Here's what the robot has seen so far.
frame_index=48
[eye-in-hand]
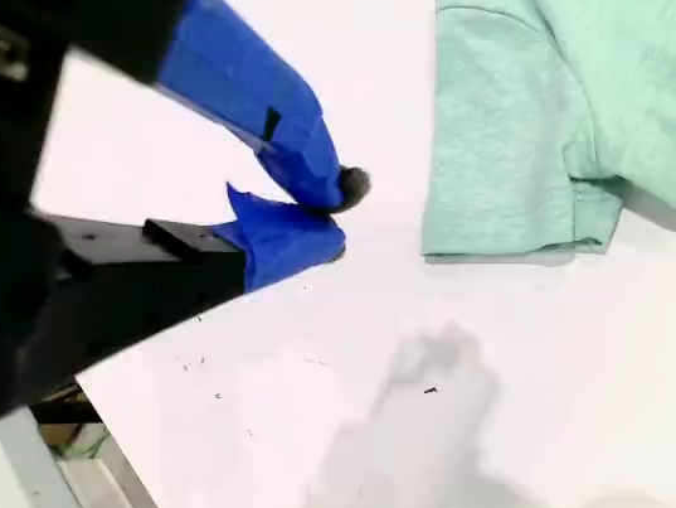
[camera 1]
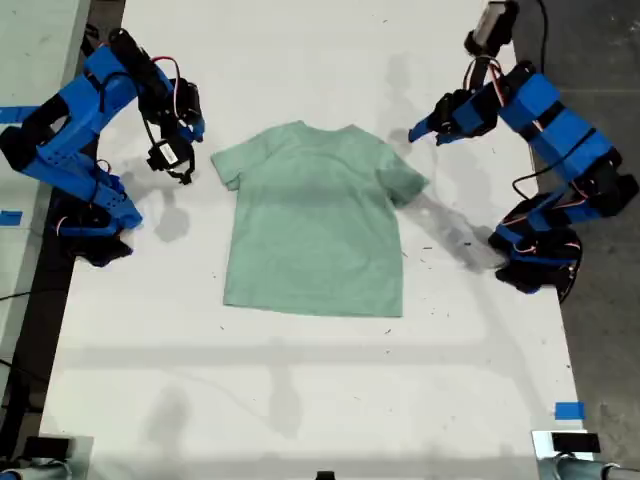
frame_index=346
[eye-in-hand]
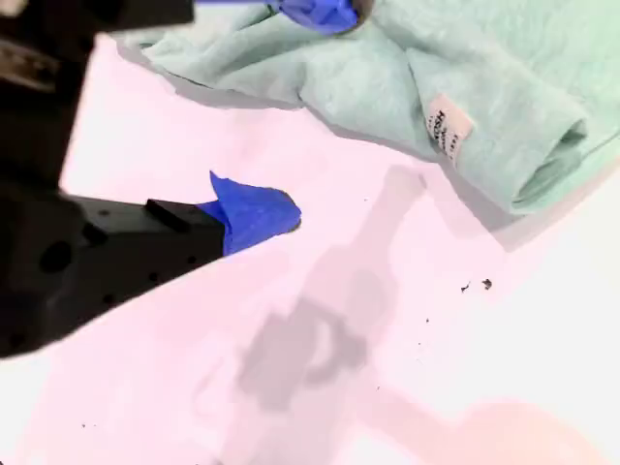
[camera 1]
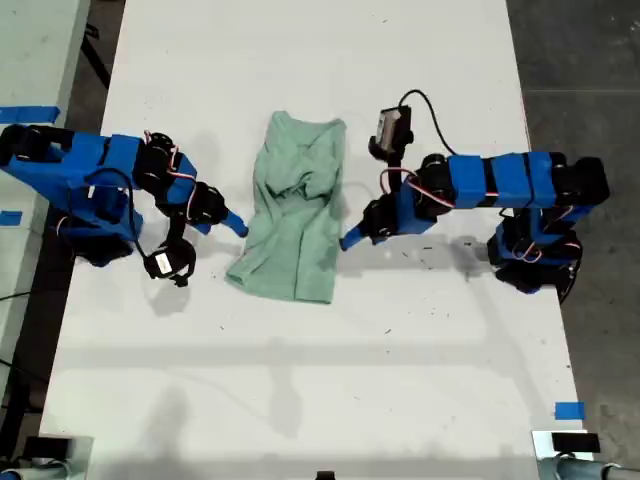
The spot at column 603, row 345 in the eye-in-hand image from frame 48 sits 13.9cm from the camera.
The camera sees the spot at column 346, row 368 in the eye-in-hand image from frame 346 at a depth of 15.2cm.
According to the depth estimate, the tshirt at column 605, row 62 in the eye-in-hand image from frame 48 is 14.2cm from the camera.
